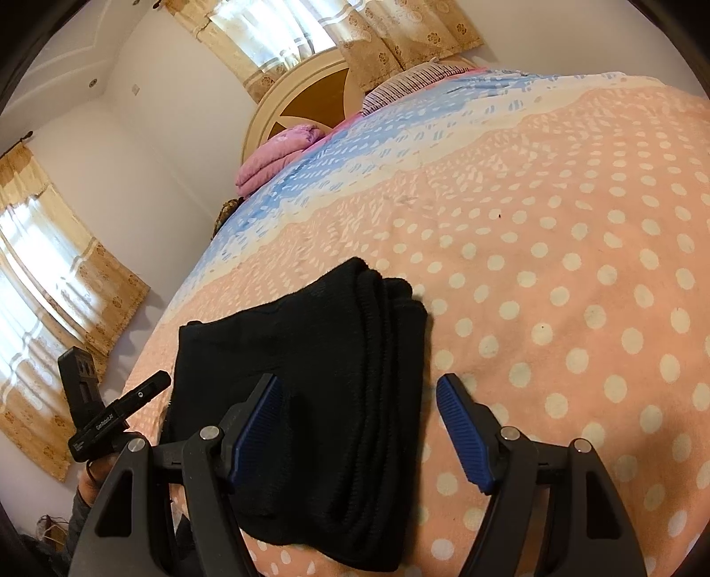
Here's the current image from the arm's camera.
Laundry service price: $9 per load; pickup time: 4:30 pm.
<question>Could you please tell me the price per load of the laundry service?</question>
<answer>$9 per load</answer>
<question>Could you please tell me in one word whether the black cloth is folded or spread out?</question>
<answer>Folded</answer>
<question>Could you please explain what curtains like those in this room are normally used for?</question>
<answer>They are used to cover windows for privacy and to control the light coming in.</answer>
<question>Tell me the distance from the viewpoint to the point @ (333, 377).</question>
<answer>12.2 cm.</answer>
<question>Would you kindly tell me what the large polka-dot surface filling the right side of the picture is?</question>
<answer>A bed with a patterned bedspread</answer>
